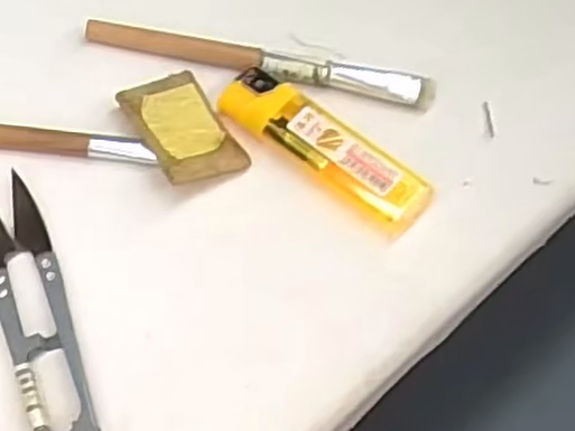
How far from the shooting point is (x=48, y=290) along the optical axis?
24.0 centimetres

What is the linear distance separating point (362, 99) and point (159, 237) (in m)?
0.09

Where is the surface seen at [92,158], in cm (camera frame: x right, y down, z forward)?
(-6.9, -2.0, 26.5)

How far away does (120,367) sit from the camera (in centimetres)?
23.4

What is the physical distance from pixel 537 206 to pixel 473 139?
32 millimetres

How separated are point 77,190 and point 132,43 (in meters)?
0.07

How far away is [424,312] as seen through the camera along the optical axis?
0.832 ft

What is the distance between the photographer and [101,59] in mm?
289

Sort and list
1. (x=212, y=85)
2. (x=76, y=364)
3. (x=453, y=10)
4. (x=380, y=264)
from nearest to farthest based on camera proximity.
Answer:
(x=76, y=364) < (x=380, y=264) < (x=212, y=85) < (x=453, y=10)

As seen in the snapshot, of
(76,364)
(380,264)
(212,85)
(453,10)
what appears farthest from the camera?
(453,10)

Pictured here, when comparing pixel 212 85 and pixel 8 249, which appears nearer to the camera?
pixel 8 249

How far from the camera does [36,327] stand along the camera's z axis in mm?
233

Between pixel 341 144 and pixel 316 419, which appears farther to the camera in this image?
pixel 341 144

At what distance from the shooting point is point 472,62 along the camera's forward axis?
30.8 cm

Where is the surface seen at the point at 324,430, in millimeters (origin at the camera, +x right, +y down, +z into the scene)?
(11, 65, 235)

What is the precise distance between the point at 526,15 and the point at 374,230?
0.12m

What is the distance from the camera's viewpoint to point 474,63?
1.007 ft

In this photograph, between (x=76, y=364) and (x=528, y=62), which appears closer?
(x=76, y=364)

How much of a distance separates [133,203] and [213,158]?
0.103 ft

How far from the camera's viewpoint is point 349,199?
271mm

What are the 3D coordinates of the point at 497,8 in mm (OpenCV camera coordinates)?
(80, -81, 321)

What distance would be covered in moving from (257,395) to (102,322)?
2.12 inches

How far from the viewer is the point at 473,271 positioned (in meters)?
0.26
